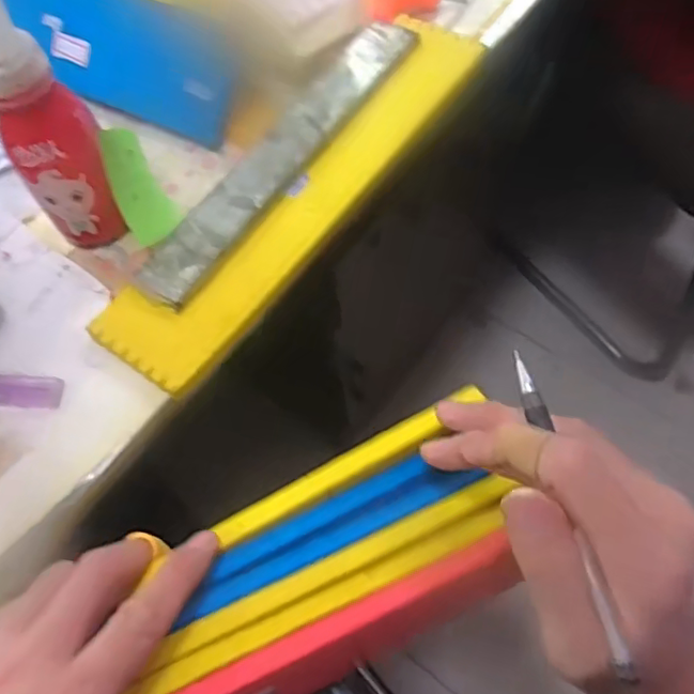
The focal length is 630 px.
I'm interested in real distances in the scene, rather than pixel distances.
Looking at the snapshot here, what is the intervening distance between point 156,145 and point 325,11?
6.25 inches

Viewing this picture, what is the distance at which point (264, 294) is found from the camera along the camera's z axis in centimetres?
38.8

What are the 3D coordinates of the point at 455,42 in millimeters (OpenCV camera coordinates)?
(76, -220, 476)

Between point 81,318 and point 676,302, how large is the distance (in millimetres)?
954

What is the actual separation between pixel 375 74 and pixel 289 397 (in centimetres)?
40.6

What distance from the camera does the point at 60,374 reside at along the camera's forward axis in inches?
15.01

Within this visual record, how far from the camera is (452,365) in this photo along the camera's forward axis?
1161mm

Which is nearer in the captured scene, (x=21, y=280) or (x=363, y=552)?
(x=363, y=552)

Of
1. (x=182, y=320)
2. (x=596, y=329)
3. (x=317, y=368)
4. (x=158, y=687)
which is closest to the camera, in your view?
(x=158, y=687)

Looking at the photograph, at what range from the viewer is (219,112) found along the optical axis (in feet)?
1.506

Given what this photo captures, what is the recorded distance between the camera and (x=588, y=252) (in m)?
1.111

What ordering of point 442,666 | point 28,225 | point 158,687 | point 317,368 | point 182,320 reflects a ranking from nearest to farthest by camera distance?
point 158,687 < point 182,320 < point 28,225 < point 317,368 < point 442,666

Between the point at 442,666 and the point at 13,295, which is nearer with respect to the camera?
the point at 13,295

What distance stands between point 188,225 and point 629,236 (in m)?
0.881

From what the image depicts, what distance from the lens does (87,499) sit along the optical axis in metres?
0.353

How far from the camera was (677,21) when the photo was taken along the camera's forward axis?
703 millimetres

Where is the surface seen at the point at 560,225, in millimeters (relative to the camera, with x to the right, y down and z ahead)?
(364, -205, 1121)

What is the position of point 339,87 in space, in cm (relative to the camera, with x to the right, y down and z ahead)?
(-0.7, -18.1, 45.1)

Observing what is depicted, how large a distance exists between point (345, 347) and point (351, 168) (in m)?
0.360

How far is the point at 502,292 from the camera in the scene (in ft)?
3.769

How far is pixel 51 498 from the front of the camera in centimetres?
34.6

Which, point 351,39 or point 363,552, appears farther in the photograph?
point 351,39
